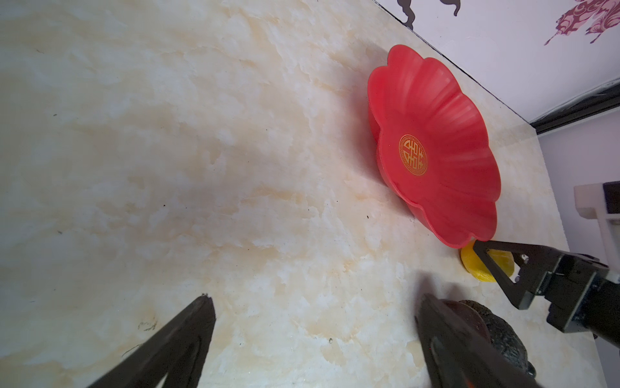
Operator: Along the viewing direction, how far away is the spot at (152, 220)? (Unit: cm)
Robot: Around 15.4 centimetres.
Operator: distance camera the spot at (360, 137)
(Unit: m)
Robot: Somewhere near 0.275 metres.
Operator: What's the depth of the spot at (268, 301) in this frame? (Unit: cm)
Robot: Roughly 17.8 centimetres.
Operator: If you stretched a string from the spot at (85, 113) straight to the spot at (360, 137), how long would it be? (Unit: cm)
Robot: Somewhere around 25.2 centimetres.
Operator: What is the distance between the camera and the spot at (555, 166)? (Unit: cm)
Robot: I'd estimate 61.6 centimetres.
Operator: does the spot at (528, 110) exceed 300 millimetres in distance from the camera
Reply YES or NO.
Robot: YES.
